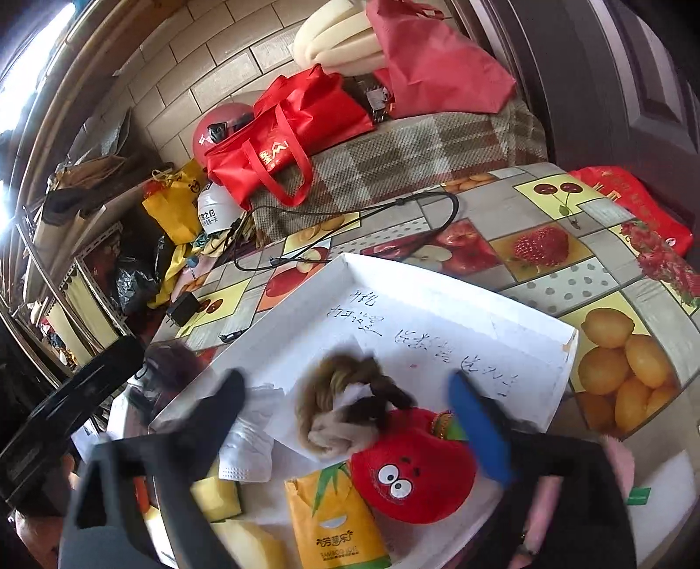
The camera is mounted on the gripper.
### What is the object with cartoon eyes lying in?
Box

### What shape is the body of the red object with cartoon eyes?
Round

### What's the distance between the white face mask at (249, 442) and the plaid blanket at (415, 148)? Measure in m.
Just about 0.561 meters.

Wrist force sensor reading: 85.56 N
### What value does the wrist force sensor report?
The wrist force sensor reports 85.56 N.

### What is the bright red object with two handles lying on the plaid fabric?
It is a bag.

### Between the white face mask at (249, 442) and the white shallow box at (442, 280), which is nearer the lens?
The white face mask is closer.

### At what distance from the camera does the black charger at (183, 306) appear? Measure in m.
Maybe 0.442 meters.

